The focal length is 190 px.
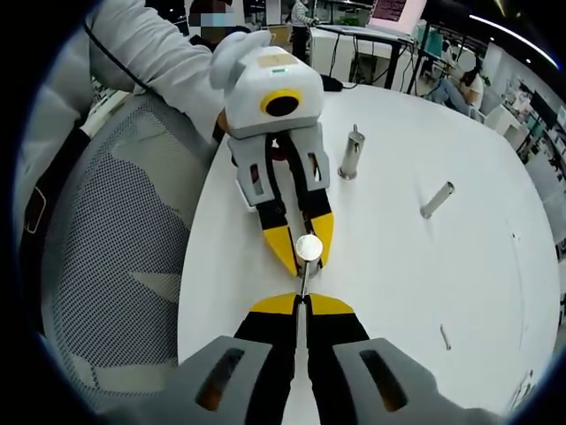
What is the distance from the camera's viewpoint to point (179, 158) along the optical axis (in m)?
0.230

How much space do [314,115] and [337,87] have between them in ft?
1.117

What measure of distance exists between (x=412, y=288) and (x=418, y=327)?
0.048 m

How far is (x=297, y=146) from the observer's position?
0.509ft

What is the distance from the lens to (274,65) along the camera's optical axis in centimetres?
8.7

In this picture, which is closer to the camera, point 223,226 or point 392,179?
point 223,226

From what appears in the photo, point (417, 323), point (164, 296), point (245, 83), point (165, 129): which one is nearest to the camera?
point (245, 83)

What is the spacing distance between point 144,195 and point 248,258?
15.8 centimetres

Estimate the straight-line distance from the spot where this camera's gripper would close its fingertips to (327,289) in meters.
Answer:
0.055

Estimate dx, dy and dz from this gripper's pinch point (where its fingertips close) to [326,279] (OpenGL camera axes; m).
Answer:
(0.028, -0.004, -0.051)

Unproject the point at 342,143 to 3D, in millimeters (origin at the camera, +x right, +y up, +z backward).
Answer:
(76, 110, -276)

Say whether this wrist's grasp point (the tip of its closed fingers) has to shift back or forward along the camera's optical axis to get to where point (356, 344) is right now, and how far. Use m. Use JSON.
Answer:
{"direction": "back", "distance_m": 0.072}

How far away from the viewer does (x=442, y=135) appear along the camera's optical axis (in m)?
0.311

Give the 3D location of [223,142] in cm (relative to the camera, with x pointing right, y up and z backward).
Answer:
(-12.3, 12.0, -28.7)

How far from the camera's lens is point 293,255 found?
0.500 ft

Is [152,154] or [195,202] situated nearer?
[152,154]

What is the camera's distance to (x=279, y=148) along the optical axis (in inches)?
7.42

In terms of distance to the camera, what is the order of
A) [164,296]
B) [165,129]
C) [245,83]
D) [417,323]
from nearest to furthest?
[245,83] < [417,323] < [164,296] < [165,129]

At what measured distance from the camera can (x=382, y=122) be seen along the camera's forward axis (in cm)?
31.4

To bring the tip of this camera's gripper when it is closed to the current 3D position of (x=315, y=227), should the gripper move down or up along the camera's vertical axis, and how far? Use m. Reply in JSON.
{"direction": "up", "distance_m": 0.049}

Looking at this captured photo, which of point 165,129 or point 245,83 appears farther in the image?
point 165,129

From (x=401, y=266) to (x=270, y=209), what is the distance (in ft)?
0.505

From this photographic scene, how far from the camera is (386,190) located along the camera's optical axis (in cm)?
22.9

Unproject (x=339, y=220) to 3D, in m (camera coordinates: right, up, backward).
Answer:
(0.051, -0.008, -0.210)

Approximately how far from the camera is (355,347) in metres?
0.052

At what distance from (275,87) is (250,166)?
7.3 centimetres

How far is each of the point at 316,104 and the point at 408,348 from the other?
24.5 cm
